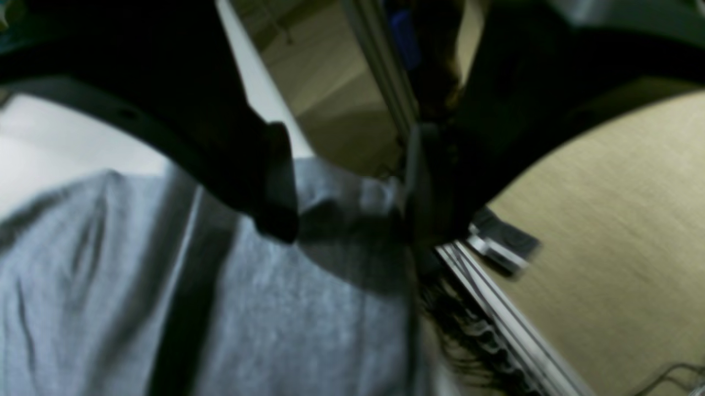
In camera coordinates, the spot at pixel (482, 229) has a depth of 74.2 centimeters.
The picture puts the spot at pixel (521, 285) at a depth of 68.2 centimeters.
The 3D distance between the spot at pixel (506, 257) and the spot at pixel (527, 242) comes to 6.2 centimeters.
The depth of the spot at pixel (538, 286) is 67.0 centimeters.
